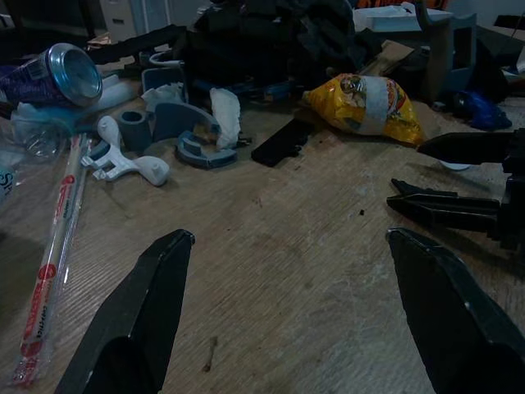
required jaw opening for the packet at 364,106 (mm): 60
object length the packet at 364,106 (mm): 119
closest to lens, the packet at 364,106 or the red-and-white straw wrapper at 57,213: red-and-white straw wrapper
d(the packet at 364,106, the red-and-white straw wrapper at 57,213) (mm): 278
